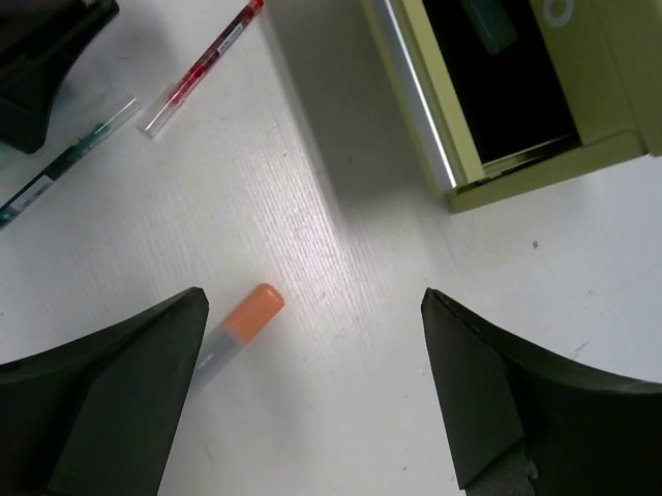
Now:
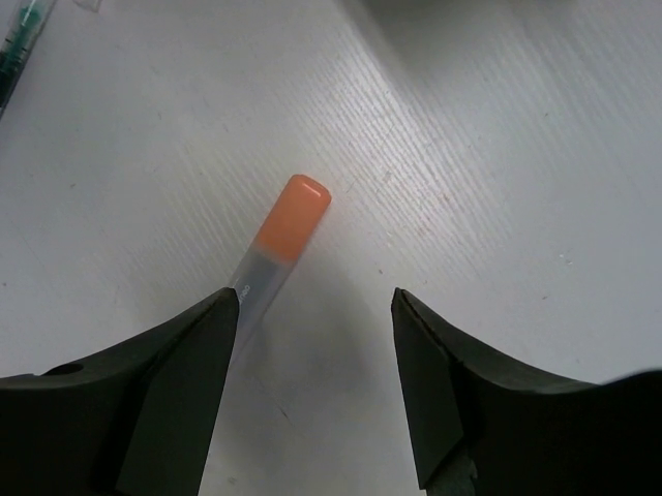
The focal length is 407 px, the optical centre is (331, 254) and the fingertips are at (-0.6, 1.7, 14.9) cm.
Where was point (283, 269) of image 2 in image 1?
[238, 345]
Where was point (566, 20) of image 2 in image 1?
[444, 227]
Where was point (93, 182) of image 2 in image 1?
[108, 250]
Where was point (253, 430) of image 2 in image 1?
[180, 465]
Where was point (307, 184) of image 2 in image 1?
[270, 290]
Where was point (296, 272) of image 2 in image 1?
[244, 351]
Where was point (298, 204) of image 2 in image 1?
[261, 302]
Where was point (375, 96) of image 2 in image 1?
[326, 243]
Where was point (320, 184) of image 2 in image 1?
[278, 292]
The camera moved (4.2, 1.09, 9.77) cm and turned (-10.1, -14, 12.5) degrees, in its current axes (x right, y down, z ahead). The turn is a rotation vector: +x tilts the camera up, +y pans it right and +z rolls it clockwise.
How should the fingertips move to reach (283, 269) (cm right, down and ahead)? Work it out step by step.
Match in image 1: (238, 345)
Lens distortion: small
With the camera's turn undone = (238, 345) rotated by (10.1, 14, -12.5) degrees = (353, 277)
Disparity in x = 353 - 283 = 70 px
Pixels from centre = 353 - 331 = 22 px
Depth = (focal length · move right - pixels from centre · move ahead) / disparity = (407 · 4.2 - 22 · 9.77) / 70 = (1709.4 - 214.94) / 70 = 1494.46 / 70 = 21.3 cm
Right of the camera = (x - centre x) · depth / focal length = (283 - 331) · 21.3 / 407 = -2.5 cm
Down from the camera = (y - centre y) · depth / focal length = (269 - 254) · 21.3 / 407 = 0.8 cm
From the fingertips = (right, down, depth) - fingertips = (-2.5, 0.8, 21.3) - (-0.6, 1.7, 14.9) = (-1.9, -0.9, 6.4) cm
Is that point where the fingertips would close? no
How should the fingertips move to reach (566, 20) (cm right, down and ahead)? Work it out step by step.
Match in image 1: (444, 227)
Lens distortion: small
With the camera's turn undone = (444, 227) rotated by (10.1, 14, -12.5) degrees = (549, 107)
Disparity in y = 107 - 20 = 87 px
Pixels from centre = 107 - 254 = -147 px
Depth = (focal length · move down - pixels from centre · move ahead) / disparity = (407 · 1.09 - (-147) · 9.77) / 87 = (443.63 - (-1436.19)) / 87 = 1879.82 / 87 = 21.6 cm
Right of the camera ≈ 12.7 cm
Down from the camera ≈ -12.6 cm
From the fingertips = (right, down, depth) - fingertips = (12.7, -12.6, 21.6) - (-0.6, 1.7, 14.9) = (13.3, -14.3, 6.7) cm
Is that point where the fingertips would close? no
